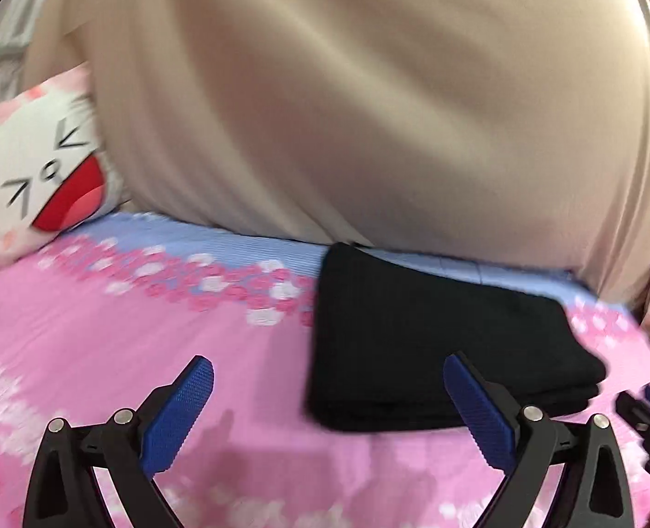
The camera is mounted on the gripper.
Of point <102, 292> and point <282, 166>, the one farther from the camera is point <282, 166>.
Taking depth into account, point <392, 128> and point <291, 319> are 0.244 m apart.
Point <392, 128> lies at roughly 0.293 m from the camera.
